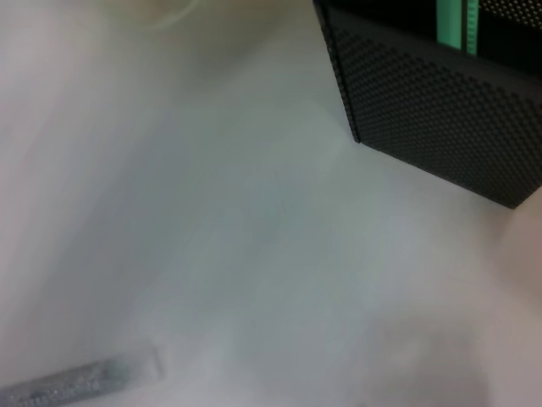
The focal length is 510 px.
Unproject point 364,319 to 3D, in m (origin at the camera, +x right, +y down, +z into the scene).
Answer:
(0.035, 0.046, 0.208)

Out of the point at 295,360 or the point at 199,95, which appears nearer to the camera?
the point at 295,360

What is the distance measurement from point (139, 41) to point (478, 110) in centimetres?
18.3

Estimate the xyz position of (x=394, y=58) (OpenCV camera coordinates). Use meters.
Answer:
(0.029, -0.036, 0.128)

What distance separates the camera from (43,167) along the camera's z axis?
0.256m

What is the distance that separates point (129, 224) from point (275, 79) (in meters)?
0.096

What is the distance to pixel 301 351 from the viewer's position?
0.691 ft

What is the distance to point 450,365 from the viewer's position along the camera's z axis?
198 mm

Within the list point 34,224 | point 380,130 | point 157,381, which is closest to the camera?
point 380,130

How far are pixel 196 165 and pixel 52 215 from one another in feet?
0.248

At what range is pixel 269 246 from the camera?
0.222 meters

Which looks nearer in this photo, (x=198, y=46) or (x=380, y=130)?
(x=380, y=130)

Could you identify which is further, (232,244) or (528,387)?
(232,244)

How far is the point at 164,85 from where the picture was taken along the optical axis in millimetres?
250

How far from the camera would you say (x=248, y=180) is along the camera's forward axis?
230 millimetres

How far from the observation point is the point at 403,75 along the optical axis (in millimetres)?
135

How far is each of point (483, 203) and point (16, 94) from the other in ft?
0.765

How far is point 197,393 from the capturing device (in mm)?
217

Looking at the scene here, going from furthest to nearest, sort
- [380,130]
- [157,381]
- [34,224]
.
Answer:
[34,224]
[157,381]
[380,130]

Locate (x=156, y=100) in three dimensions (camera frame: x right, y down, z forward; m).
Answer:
(-0.058, -0.051, 0.249)

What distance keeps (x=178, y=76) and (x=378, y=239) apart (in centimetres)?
12.3

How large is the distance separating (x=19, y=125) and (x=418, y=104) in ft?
0.682

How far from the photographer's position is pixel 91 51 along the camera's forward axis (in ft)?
0.865
